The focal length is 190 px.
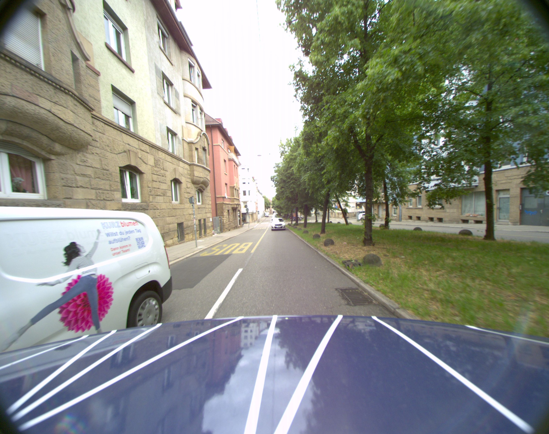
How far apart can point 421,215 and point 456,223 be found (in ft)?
15.6

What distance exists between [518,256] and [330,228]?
12927 mm

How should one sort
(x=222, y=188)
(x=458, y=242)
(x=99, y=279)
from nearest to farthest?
(x=99, y=279), (x=458, y=242), (x=222, y=188)

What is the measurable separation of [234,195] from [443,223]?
86.0ft

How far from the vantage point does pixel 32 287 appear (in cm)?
154

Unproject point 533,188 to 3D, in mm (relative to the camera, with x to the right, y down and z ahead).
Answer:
(6904, -809, 5165)

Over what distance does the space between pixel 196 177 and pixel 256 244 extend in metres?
7.49

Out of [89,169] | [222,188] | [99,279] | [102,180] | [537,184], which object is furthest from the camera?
[222,188]

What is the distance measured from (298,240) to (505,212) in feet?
56.3

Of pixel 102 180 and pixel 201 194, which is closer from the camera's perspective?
pixel 102 180

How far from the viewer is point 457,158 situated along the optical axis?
653cm

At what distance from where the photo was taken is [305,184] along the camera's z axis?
19053 millimetres

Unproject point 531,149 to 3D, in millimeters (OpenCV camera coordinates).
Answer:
(7254, -1972, 5467)

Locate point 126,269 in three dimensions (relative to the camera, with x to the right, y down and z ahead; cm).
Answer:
(-191, 64, 248)

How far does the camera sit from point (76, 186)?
20.7ft

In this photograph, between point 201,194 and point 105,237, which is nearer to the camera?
point 105,237

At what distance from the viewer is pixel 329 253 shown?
26.7 feet

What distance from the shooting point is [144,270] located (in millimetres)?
2746

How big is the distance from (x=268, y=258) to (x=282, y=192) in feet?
42.2

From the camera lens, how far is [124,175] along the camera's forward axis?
8841 mm

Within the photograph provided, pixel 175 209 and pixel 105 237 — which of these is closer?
pixel 105 237

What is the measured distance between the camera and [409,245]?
7.35 metres

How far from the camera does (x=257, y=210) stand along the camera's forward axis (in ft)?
223
